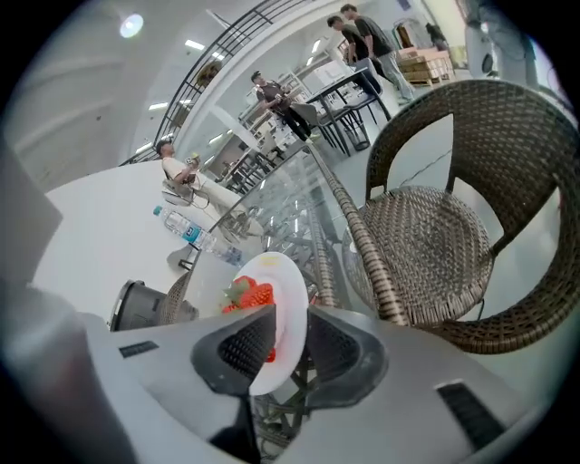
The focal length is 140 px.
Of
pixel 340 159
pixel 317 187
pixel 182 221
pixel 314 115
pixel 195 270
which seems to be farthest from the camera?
pixel 340 159

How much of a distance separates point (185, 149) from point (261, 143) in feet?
6.885

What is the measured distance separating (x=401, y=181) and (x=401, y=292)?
82.2 cm

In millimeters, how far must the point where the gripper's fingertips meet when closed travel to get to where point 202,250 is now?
531

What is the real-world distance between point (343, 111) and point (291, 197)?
4.892 feet

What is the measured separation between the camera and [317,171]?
9.69 inches

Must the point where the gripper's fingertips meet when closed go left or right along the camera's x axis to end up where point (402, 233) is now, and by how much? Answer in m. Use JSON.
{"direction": "right", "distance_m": 0.284}

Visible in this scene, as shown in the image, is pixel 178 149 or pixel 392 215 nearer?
pixel 392 215

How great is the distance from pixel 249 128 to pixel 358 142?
9.260ft

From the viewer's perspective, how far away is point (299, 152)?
1.122 ft

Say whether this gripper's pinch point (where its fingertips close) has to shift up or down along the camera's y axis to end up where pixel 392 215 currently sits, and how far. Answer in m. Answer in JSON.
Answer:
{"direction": "up", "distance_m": 0.107}

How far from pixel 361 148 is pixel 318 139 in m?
1.286

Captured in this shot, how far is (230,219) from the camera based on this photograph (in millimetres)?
455

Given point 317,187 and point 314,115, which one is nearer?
point 317,187

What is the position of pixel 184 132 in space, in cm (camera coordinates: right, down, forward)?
(-262.8, -252.7, 241.0)

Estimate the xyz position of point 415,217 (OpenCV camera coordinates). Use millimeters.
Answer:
(320, -45, 278)

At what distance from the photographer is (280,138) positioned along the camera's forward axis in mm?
3087

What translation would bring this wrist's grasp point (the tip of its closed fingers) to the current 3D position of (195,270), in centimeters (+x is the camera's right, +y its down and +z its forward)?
(-34.5, 7.9, 33.2)

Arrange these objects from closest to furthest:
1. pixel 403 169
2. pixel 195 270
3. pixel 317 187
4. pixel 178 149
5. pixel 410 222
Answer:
pixel 317 187, pixel 410 222, pixel 195 270, pixel 403 169, pixel 178 149

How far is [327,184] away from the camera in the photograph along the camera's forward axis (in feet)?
0.670

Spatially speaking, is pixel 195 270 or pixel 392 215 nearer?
pixel 392 215

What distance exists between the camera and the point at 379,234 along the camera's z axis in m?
0.324

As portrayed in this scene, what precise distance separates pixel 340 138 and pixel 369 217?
1.213 m

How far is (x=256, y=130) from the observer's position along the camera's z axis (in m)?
2.842

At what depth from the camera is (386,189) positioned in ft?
1.238

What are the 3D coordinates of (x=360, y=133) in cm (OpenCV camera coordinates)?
(79.8, -116.1, 126.3)

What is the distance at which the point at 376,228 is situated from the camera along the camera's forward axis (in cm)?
33.8
